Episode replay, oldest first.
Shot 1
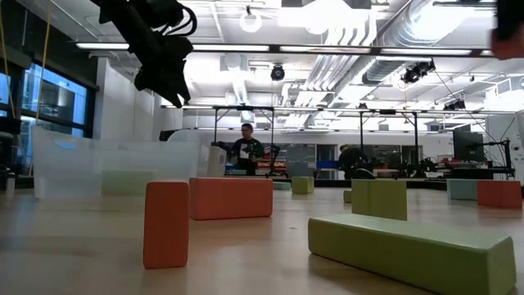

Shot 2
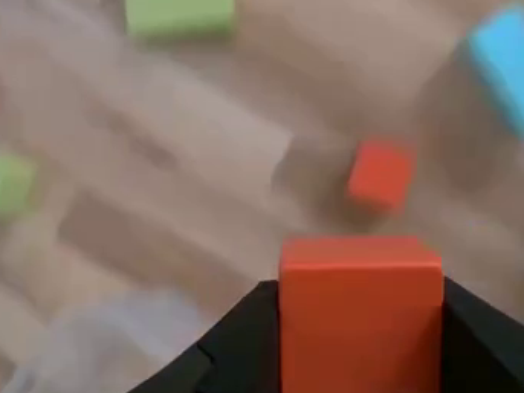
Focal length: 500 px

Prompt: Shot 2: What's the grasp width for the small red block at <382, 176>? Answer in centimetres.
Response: I'd say 3.2 cm.

